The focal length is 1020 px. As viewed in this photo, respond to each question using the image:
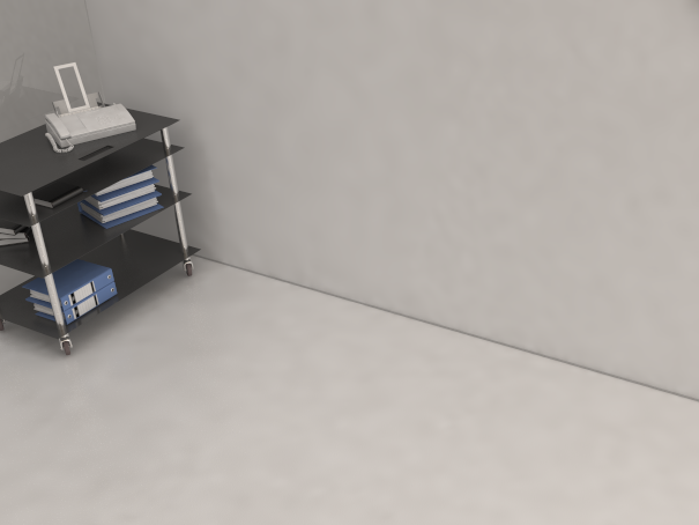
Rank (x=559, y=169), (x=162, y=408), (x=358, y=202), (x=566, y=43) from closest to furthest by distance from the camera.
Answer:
(x=566, y=43) < (x=559, y=169) < (x=162, y=408) < (x=358, y=202)

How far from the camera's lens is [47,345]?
5.05 m

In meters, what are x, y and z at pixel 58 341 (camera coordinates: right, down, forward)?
(-1.40, 0.38, 5.07)

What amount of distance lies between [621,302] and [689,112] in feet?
2.99

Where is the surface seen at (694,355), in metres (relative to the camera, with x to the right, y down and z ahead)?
(1.46, 0.39, 4.21)

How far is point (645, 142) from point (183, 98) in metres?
2.42

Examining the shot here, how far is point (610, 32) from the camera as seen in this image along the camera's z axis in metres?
3.83

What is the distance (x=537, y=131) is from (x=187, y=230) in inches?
89.7

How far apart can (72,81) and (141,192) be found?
724 millimetres

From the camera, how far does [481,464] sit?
159 inches

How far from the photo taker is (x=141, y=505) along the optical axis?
13.1 ft

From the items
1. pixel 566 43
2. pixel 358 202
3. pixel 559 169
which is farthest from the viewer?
pixel 358 202

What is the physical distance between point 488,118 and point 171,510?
2.03m

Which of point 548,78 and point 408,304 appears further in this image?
point 408,304

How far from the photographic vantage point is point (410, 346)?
4819 millimetres

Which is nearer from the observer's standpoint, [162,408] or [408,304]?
[162,408]

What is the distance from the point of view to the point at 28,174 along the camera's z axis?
184 inches

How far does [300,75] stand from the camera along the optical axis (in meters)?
4.78

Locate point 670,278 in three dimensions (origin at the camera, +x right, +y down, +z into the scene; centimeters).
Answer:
(132, 6, 412)

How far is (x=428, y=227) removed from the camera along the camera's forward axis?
187 inches

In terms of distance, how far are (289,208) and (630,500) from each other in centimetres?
228

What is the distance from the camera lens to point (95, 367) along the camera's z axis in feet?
15.9

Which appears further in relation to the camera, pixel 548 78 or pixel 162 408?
pixel 162 408
